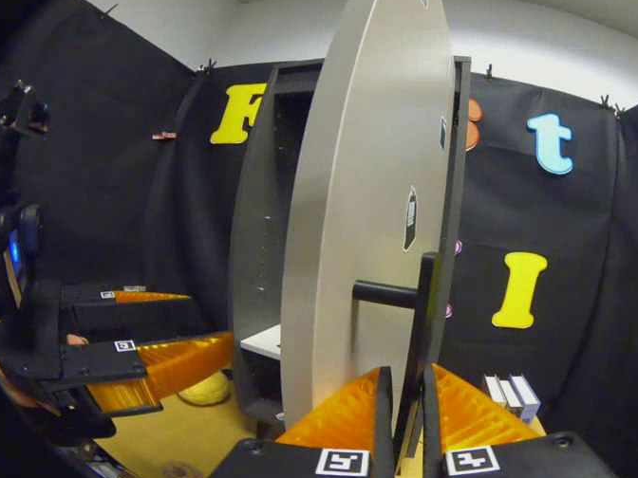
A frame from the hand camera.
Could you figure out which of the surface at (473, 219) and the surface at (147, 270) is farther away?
surface at (147, 270)
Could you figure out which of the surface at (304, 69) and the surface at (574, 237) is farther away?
surface at (574, 237)
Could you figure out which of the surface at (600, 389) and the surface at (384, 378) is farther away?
surface at (600, 389)
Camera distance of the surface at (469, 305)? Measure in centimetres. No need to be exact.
86
